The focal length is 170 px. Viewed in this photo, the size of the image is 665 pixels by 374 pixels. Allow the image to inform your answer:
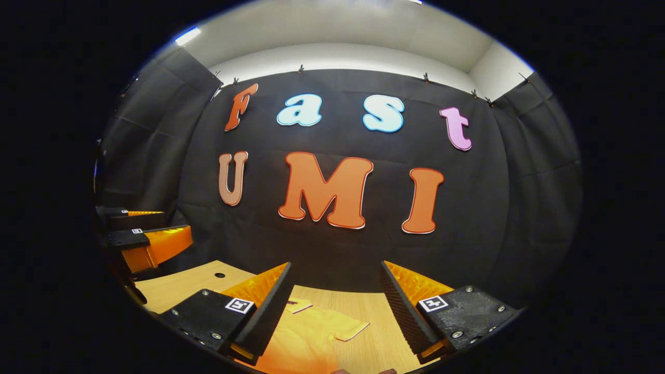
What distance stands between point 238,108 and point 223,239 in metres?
0.866

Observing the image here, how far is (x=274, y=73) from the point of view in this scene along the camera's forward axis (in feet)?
2.793

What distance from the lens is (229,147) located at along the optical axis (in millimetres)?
746

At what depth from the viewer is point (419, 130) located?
67.0cm

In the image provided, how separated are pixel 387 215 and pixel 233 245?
2.433 feet

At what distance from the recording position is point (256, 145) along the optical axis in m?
0.725

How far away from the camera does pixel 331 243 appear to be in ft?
2.093

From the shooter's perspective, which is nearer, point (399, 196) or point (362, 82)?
point (399, 196)

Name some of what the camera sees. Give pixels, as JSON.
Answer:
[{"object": "bench", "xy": [197, 283]}]

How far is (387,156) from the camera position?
0.656 metres

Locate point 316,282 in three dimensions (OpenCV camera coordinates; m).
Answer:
(-0.078, 0.466, 0.643)

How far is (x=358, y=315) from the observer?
1.441 ft

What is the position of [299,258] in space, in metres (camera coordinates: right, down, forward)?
(-0.147, 0.327, 0.648)

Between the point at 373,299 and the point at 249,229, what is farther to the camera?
the point at 249,229

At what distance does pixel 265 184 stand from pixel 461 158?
0.944 m

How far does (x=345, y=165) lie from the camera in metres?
0.651

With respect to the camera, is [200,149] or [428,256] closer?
[428,256]

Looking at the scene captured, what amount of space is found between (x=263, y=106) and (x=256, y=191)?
0.554 meters
